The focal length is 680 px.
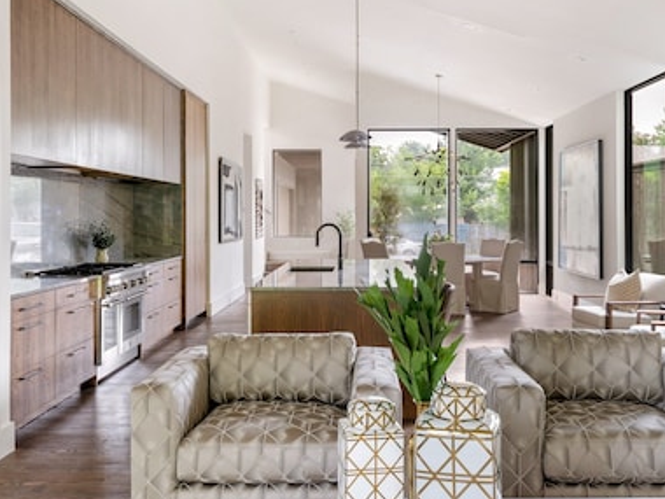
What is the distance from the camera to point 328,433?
2517mm

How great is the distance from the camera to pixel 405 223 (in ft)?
38.2

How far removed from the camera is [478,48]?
24.3 feet

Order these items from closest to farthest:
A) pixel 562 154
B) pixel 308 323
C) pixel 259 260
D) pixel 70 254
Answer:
pixel 308 323
pixel 70 254
pixel 562 154
pixel 259 260

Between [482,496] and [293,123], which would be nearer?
[482,496]

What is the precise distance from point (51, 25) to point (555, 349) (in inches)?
139

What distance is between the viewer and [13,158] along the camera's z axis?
408 centimetres

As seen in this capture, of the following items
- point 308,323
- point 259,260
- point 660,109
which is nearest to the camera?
point 308,323

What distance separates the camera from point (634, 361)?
2928 millimetres

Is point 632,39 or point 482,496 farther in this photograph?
point 632,39

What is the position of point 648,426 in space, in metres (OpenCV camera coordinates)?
(1.19, 0.66, 2.55)

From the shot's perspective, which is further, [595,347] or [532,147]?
[532,147]

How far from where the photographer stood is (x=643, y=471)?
2.46 meters

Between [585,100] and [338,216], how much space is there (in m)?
4.87

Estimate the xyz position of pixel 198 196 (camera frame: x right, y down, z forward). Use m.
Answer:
(-1.52, -0.61, 7.77)

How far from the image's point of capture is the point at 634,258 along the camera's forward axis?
24.6 feet

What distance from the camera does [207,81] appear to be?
8102 mm

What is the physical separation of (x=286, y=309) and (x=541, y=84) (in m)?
5.66

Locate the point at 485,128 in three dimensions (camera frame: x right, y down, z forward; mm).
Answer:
(2632, -2075, 11432)

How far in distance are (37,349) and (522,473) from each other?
2.92 metres

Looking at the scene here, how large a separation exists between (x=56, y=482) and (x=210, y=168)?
17.9ft

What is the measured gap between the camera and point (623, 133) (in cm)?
763

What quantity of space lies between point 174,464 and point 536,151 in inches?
394
